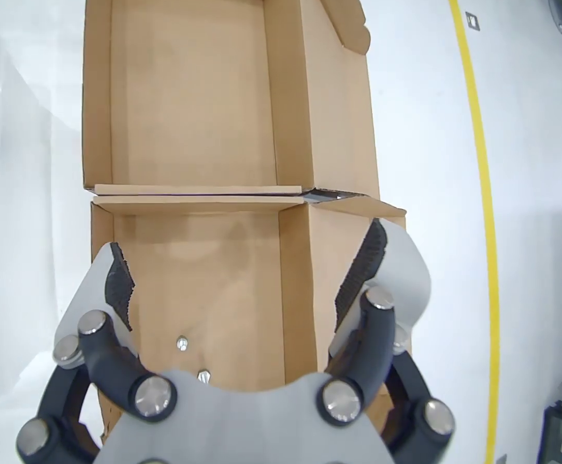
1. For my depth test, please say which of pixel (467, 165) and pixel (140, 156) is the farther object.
pixel (467, 165)
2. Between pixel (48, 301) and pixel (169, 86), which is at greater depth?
pixel (169, 86)
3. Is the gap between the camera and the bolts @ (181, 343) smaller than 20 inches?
yes
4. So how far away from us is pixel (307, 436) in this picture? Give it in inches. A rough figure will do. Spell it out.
two inches
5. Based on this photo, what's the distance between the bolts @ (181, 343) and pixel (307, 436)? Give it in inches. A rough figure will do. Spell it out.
eleven inches
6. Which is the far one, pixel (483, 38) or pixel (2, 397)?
pixel (483, 38)
